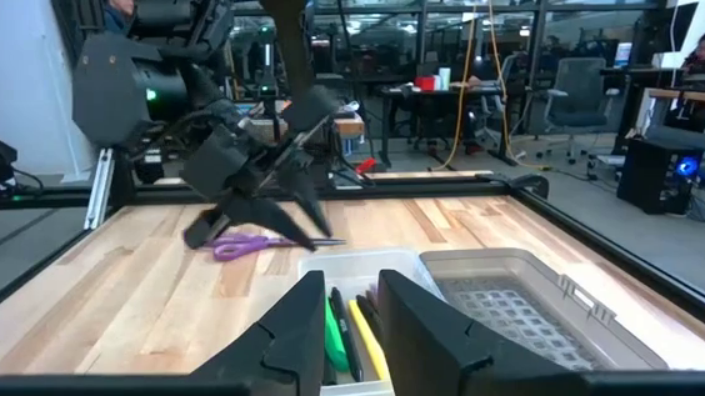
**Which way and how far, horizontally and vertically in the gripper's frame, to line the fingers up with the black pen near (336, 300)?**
Right: 0.001 m, down: 0.163 m.

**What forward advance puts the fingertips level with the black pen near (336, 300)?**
0.268 m.

